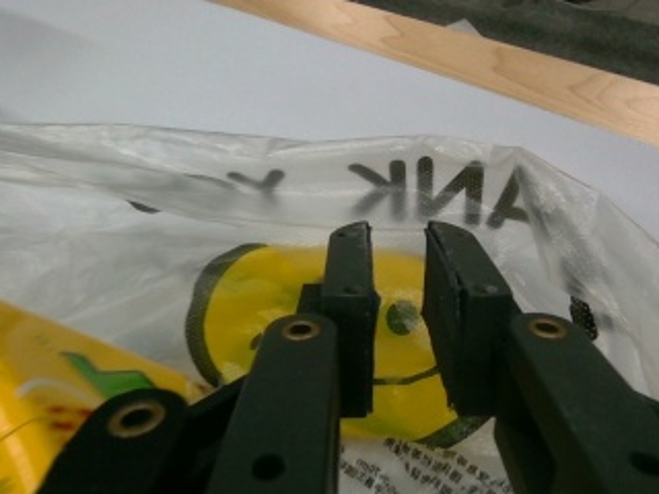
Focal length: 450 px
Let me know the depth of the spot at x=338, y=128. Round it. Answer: About 23 centimetres.
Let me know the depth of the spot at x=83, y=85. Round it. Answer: About 30 centimetres.
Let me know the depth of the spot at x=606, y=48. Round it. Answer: About 111 centimetres.
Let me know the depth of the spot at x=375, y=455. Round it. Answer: About 15 centimetres.
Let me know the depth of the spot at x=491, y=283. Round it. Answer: About 8 centimetres.
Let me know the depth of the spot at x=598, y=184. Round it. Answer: About 18 centimetres.
